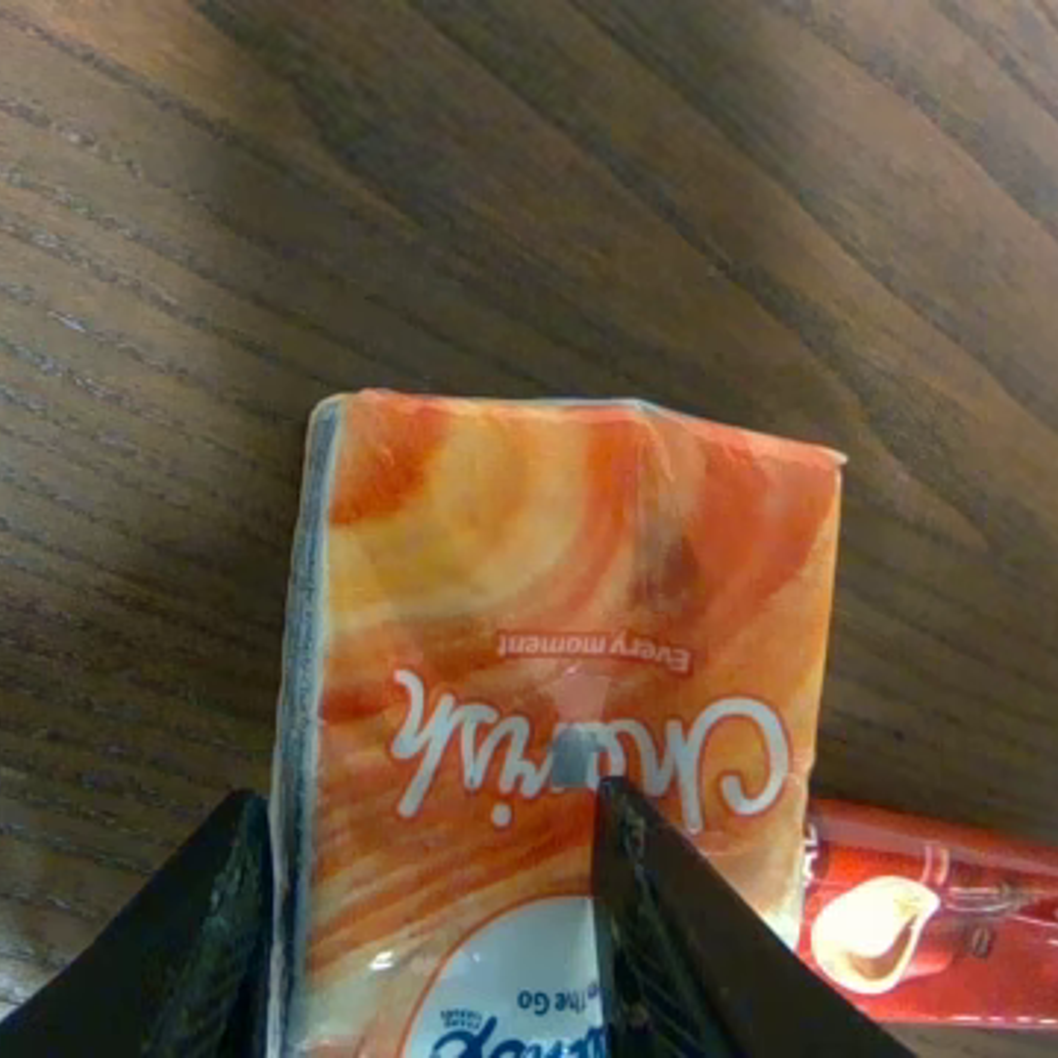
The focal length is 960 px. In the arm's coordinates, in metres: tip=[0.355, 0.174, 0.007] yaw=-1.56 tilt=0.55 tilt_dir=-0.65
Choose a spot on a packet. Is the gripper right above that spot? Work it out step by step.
Packet: at (562, 553)
Where the gripper would land: (412, 874)
Error right in the image ≈ 0.010 m
Error up in the image ≈ 0.033 m
Image right, in the arm's axes = (cos(yaw), sin(yaw)) = (cos(-1.56), sin(-1.56)) = (0.011, -1.000)
Image up, in the arm's axes = (-sin(yaw), cos(yaw)) = (1.000, 0.011)
Move = error right · image right + error up · image up = 0.010 · (0.011, -1.000) + 0.033 · (1.000, 0.011) = (0.033, -0.010) m
New position = tip + move = (0.355, 0.174) + (0.033, -0.010) = (0.388, 0.164) m
Length of the move = √(0.033² + (-0.010)²) = 0.034 m
Lined up (within 0.02 m)? 0.034 ≥ 0.02, so no
